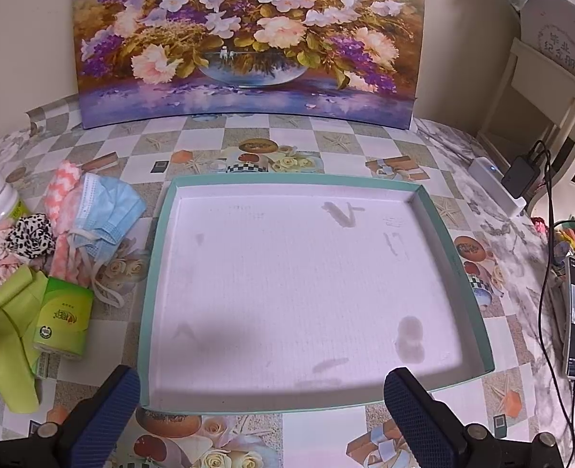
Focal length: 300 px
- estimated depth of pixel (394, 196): 349 mm
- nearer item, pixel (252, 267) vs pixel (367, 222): pixel (252, 267)
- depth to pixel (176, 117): 446 mm
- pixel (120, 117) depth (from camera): 429 mm
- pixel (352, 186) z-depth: 335 mm
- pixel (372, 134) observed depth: 454 mm
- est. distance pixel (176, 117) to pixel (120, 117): 104 mm
